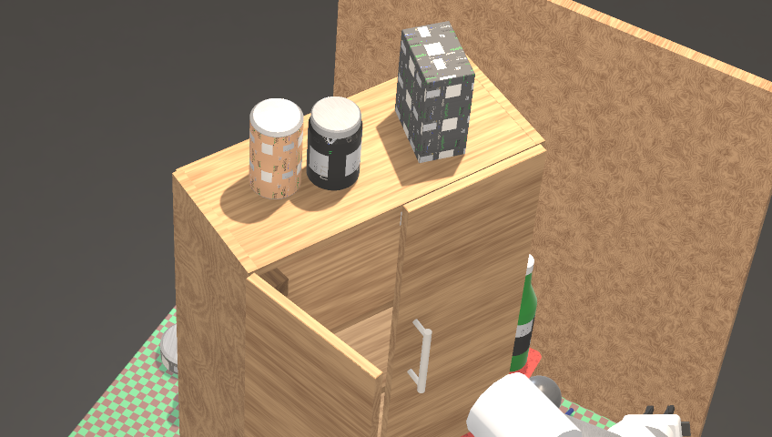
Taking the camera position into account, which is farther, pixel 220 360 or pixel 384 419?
pixel 384 419

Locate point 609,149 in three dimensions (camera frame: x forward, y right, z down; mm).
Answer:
(3314, 353, -109)

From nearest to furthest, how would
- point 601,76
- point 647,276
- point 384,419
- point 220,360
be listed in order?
point 220,360
point 384,419
point 601,76
point 647,276

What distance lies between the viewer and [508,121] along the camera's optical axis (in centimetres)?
275.0

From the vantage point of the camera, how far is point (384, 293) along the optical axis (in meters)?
2.794

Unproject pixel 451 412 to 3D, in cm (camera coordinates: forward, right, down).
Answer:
(306.2, 9.5, 28.4)

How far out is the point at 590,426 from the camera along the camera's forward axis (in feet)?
9.276

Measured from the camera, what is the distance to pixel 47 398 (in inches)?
157.67

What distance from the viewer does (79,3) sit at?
15.514 feet

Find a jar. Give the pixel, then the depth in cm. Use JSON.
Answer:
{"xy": [334, 143], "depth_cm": 258.0}

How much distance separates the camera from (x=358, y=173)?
2653 mm

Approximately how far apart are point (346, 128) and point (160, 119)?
1984 millimetres

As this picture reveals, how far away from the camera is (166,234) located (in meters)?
4.292

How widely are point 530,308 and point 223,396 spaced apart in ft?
1.741

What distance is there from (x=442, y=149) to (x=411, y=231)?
0.113 meters

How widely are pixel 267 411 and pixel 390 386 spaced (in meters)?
0.261

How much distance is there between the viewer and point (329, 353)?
2507mm

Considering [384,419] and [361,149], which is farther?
[384,419]
